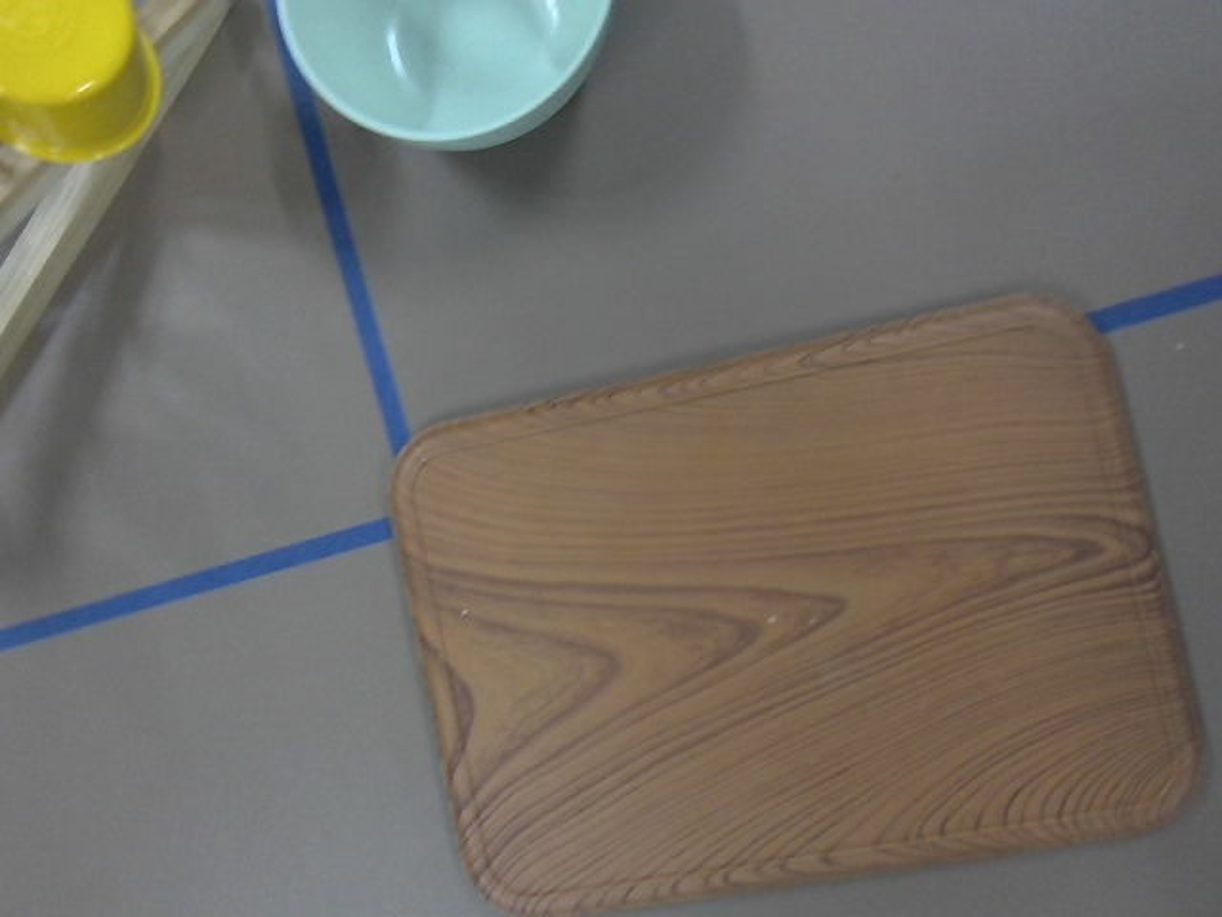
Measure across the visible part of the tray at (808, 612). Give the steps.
Actual size ≈ 30.3 cm
Opposite edges: (433, 695), (1153, 548)
Size in pixels = √((1153 - 433)² + (695 - 548)²) = 735 px
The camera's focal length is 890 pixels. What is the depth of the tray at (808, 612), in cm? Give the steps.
Distance from the camera = focal length × actual size / size in pixels = 890 × 30.3 / 735 = 36.7 cm
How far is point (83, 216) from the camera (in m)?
0.404
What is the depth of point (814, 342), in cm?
37.0
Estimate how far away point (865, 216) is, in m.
0.372
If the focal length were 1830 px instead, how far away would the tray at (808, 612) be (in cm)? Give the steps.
Distance from the camera = focal length × actual size / size in pixels = 1830 × 30.3 / 735 = 75.4 cm
